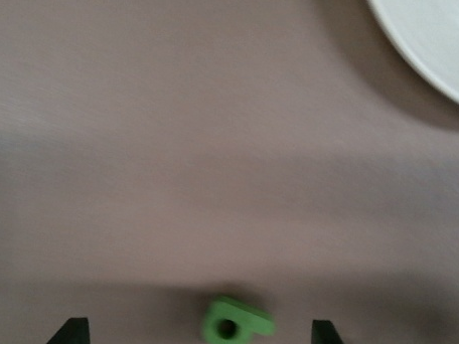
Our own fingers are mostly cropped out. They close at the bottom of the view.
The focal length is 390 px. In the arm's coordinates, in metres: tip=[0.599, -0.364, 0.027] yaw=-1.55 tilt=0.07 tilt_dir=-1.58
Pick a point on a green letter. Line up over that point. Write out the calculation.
Green letter: pixel (237, 323)
Where the gripper would land: (199, 312)
Offset right in the picture: about 0.018 m
Offset up in the picture: about -0.003 m
Picture right, in the arm's axes = (cos(yaw), sin(yaw)) = (cos(-1.55), sin(-1.55)) = (0.021, -1.000)
Picture up, in the arm's axes = (-sin(yaw), cos(yaw)) = (1.000, 0.021)
Move = offset right * picture right + offset up * picture up = 0.018 * (0.021, -1.000) + (-0.003) * (1.000, 0.021) = (-0.003, -0.018) m
Target = tip + move = (0.599, -0.364) + (-0.003, -0.018) = (0.596, -0.382) m
Length of the move = sqrt((-0.003)^2 + (-0.018)^2) = 0.018 m
Lined up before the move (within 0.02 m)? 0.018 < 0.02, so yes
